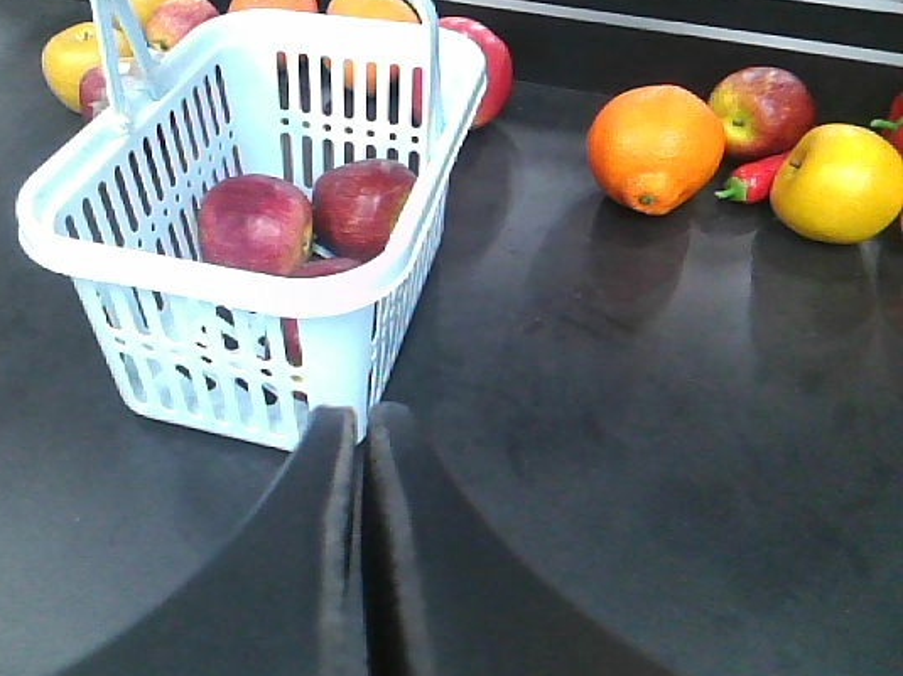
Input: I need the width of the orange at x=657, y=140. Answer in centimeters. Round it. Don't use digits.
Output: Nine centimetres
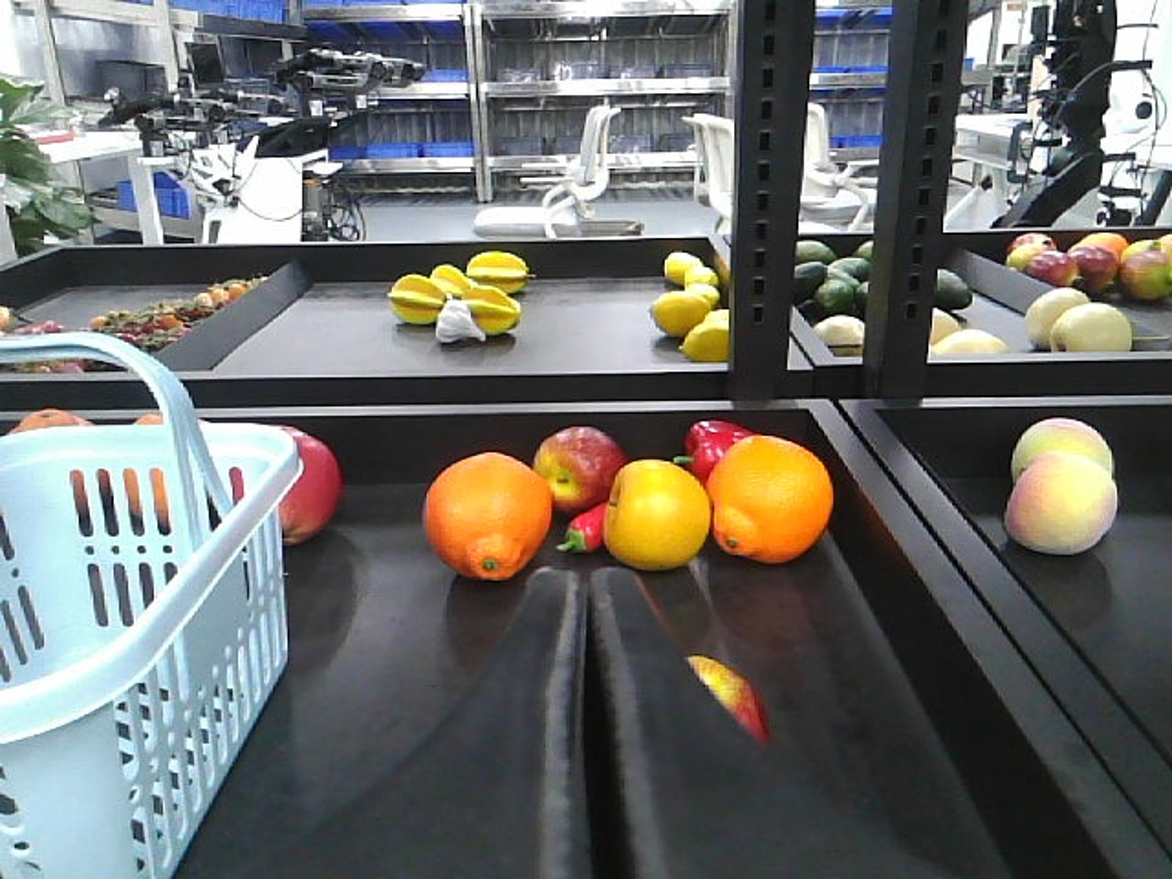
Input: I need the width of the yellow fruit at x=656, y=522. Answer in centimeters. Round it. Don't use digits.
Output: Eight centimetres
